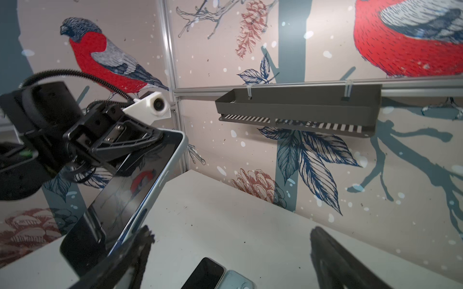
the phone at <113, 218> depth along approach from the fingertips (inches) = 2.0
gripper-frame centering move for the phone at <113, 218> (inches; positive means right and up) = (-4.5, -1.8)
